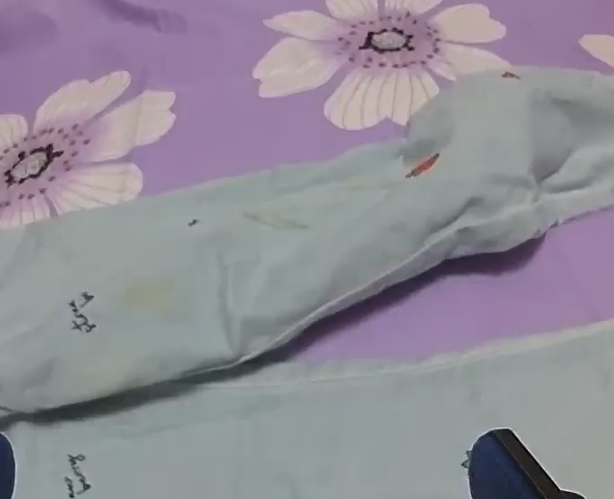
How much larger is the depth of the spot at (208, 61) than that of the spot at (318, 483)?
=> 25.6 cm
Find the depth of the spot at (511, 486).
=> 9.2 cm
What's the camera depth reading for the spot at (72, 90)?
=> 48.3 cm
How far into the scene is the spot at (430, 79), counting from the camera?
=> 42.5 cm
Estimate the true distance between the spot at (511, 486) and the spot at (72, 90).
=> 51.2 cm
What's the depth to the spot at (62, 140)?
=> 42.6 cm
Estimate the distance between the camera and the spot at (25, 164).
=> 41.2 cm
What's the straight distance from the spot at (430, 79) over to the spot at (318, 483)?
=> 32.7 cm
